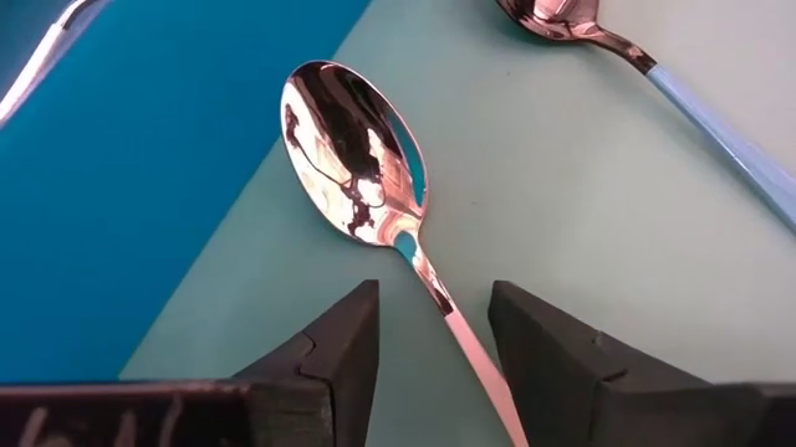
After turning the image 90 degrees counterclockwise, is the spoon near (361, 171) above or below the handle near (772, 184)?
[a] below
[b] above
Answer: a
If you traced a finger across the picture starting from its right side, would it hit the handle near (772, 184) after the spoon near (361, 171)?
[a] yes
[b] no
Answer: b
